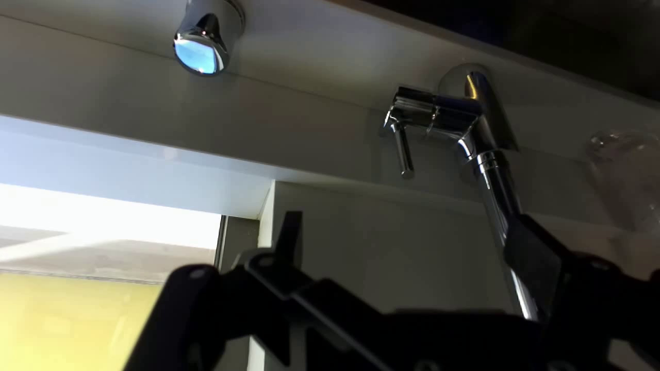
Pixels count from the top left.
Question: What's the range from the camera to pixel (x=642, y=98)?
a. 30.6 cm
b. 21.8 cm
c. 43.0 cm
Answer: c

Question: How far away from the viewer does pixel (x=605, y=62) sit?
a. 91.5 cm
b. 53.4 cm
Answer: b

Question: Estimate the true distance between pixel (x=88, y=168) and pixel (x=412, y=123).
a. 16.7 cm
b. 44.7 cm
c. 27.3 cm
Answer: c

